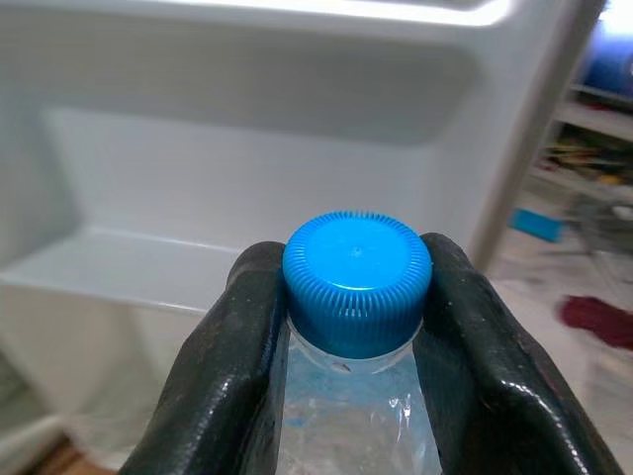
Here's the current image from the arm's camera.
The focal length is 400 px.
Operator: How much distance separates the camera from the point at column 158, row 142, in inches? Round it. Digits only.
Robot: 10
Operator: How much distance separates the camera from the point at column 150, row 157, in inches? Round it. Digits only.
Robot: 11
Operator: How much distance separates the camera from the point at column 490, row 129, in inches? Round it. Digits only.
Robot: 7
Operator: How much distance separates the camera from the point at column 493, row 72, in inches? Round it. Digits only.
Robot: 7
